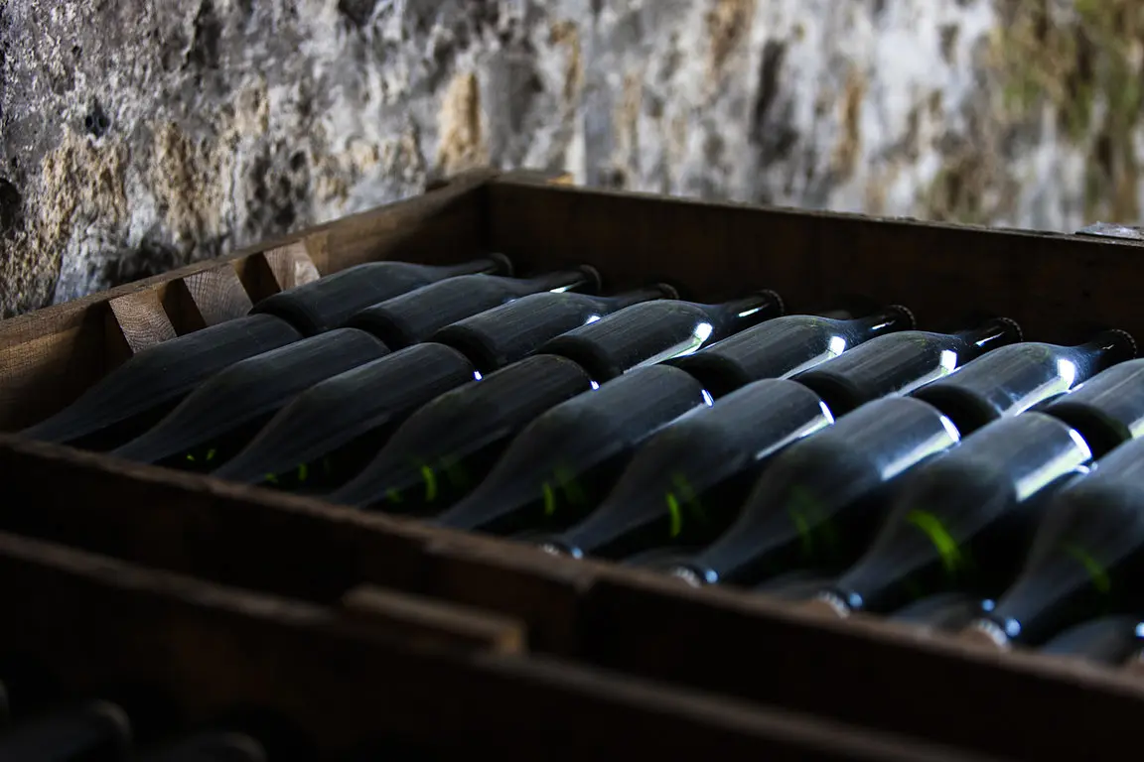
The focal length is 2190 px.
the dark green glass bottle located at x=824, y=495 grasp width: 0.3 ft
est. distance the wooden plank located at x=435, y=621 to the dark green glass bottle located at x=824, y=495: 1.4 ft
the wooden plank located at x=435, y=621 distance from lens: 4.7 ft
